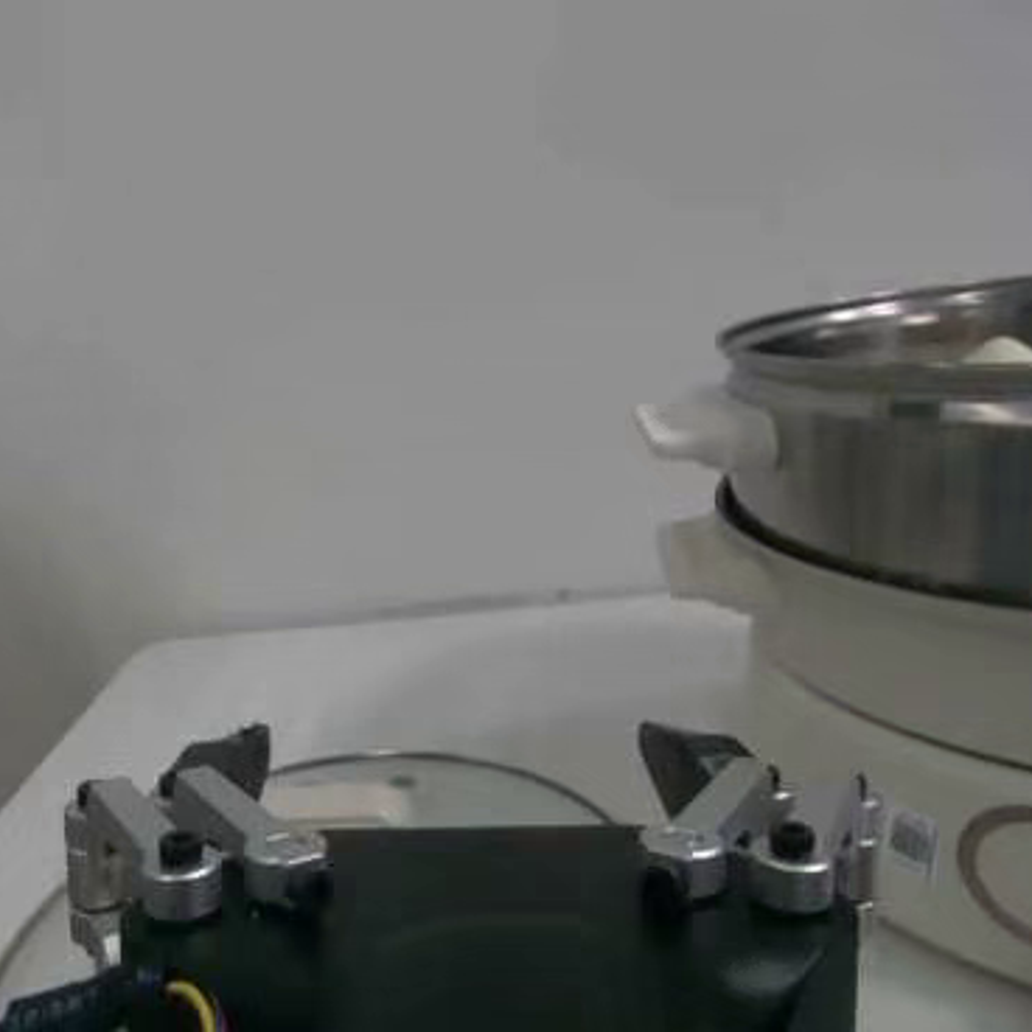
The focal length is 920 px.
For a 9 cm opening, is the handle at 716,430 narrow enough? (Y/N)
Y

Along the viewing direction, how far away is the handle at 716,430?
34.8 cm

